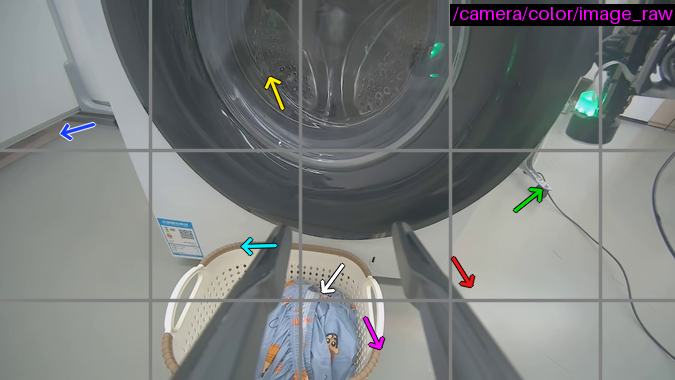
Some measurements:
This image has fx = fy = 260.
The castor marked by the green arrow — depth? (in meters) 0.996 metres
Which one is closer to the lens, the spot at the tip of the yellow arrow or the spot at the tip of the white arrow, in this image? the spot at the tip of the yellow arrow
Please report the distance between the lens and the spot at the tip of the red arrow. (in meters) 0.626 metres
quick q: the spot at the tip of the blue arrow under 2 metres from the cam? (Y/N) Y
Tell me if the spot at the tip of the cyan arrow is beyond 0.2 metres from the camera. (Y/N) Y
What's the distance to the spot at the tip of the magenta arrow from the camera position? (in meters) 0.341 metres
